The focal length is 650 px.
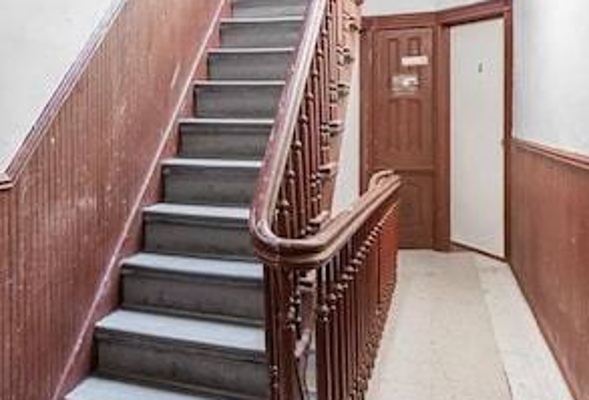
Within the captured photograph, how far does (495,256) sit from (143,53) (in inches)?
144

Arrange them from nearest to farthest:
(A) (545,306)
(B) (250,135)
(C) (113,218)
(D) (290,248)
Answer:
(D) (290,248) → (C) (113,218) → (B) (250,135) → (A) (545,306)

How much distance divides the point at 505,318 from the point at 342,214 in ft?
7.31

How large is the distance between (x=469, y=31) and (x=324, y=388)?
4171mm

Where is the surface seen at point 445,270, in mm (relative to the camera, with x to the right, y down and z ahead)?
(1053, 490, 5185)

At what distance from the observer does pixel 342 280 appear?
84.3 inches

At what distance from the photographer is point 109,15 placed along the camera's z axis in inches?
95.0

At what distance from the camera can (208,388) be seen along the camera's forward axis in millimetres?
2360

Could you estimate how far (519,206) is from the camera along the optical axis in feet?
15.6

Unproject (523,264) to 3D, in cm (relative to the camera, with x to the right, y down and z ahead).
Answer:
(139, 38, 456)

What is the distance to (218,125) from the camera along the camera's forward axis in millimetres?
3162

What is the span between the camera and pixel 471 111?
5558 millimetres

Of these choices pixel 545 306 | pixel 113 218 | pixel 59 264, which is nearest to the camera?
pixel 59 264

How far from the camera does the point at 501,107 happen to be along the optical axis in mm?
5314

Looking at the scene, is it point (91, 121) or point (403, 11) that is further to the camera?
point (403, 11)

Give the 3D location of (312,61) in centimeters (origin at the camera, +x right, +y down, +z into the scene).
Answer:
(6, -48, 227)

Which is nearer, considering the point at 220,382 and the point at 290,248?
the point at 290,248

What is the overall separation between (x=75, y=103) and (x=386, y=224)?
1.98m

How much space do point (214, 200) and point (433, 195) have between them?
10.3ft

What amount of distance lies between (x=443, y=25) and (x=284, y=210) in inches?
158

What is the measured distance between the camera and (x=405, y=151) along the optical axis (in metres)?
5.80

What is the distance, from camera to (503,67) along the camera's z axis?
5.14 meters

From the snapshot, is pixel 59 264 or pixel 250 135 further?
pixel 250 135
